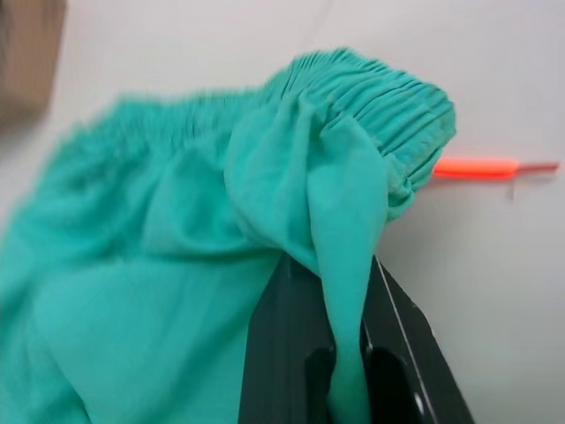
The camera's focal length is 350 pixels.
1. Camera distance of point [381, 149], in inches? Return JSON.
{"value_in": 3.3}
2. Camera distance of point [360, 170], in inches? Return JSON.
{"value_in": 2.9}
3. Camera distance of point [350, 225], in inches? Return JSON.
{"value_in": 2.6}
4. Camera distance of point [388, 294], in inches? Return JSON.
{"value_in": 2.5}
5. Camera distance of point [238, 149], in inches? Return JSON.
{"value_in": 3.9}
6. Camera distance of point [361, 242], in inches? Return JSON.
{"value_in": 2.5}
